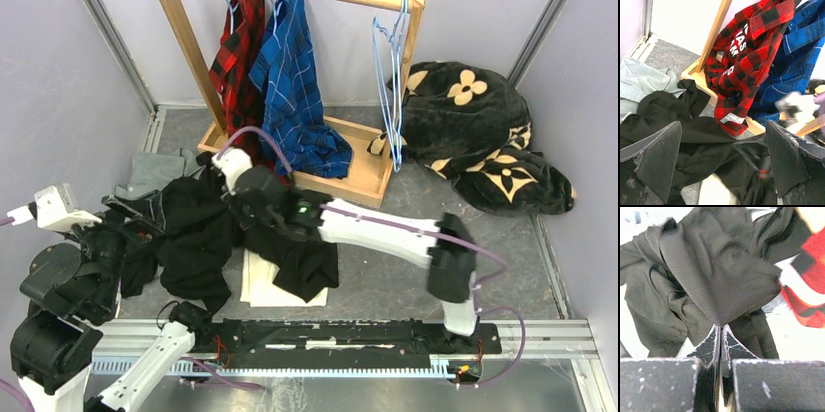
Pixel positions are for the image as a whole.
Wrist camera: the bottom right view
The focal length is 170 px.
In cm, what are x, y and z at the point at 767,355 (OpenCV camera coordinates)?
(8.4, 8.7, 31.3)

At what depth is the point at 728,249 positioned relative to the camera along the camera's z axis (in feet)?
0.991

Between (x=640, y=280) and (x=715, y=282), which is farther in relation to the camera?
(x=640, y=280)

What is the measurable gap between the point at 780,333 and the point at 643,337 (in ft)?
0.894

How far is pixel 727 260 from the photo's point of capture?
290mm

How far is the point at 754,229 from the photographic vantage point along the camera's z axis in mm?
338

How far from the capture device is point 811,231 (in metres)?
0.339

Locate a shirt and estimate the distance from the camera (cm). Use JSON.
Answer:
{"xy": [711, 279], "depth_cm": 25.7}

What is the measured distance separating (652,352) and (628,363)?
1.072 ft

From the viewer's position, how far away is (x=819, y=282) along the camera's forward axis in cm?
15.5

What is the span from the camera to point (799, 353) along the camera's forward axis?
1.016ft

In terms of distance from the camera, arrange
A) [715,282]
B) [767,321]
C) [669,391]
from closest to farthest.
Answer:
[669,391], [715,282], [767,321]

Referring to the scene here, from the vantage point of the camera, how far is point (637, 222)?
0.382m

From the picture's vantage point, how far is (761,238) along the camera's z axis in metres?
0.336

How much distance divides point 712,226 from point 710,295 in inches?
6.37

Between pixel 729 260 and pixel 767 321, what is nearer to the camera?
pixel 729 260

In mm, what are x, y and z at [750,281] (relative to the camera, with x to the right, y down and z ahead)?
(46, -47, 275)

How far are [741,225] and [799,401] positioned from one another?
363 millimetres
